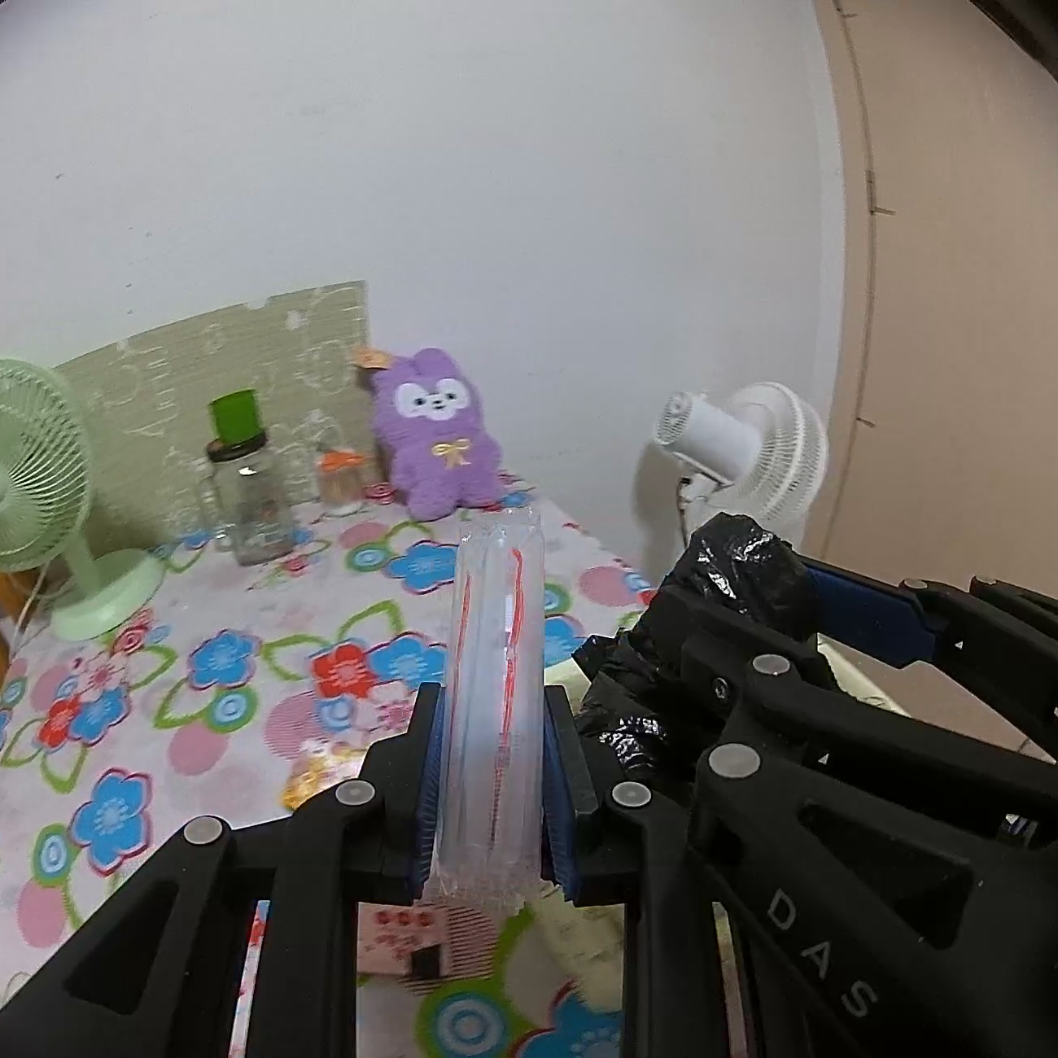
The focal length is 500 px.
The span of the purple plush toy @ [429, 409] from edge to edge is 11.9 centimeters.
